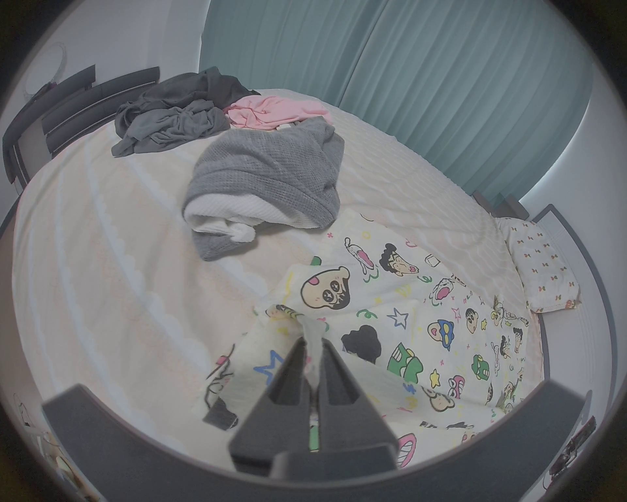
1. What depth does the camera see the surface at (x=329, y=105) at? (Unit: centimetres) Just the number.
84.6
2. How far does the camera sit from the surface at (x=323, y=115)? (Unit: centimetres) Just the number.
37.5
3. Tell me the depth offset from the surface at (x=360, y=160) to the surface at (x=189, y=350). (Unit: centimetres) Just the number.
-30.4
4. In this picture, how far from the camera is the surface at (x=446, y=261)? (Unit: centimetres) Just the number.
26.9
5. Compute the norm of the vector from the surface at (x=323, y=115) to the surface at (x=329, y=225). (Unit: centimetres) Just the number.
36.2
